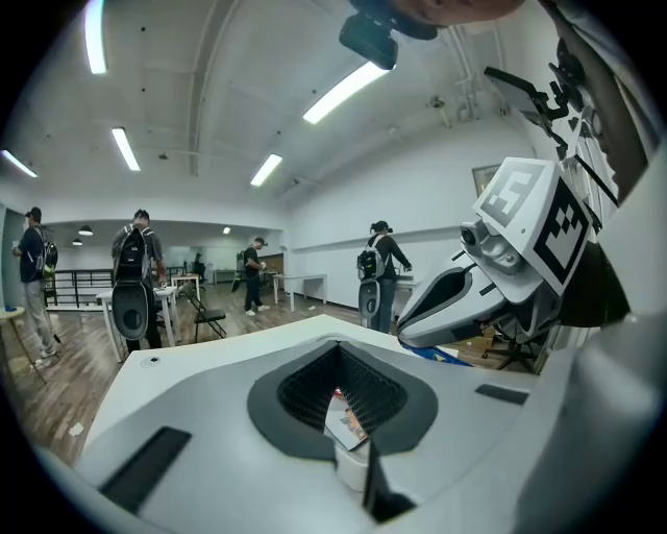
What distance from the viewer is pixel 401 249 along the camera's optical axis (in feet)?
8.007

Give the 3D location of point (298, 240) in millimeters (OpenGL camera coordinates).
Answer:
(-1056, 642, -4369)

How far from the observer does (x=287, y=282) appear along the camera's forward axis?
4911mm

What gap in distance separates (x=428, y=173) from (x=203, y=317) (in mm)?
3517

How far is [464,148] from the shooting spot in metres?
1.512

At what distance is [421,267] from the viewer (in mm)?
2239

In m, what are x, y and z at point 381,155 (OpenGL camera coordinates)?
(0.823, 1.913, -2.433)

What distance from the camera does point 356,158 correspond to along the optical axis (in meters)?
2.776

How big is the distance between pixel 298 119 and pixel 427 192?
7.735 feet

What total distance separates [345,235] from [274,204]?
261.0 centimetres

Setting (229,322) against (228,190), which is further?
(228,190)

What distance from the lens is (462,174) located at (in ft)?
5.289

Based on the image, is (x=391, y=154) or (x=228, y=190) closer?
(x=391, y=154)

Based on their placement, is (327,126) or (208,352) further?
(327,126)

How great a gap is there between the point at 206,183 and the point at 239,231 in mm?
2327

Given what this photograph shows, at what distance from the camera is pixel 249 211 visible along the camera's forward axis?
389.6cm

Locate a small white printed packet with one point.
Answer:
[347,417]

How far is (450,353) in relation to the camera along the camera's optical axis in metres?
0.340
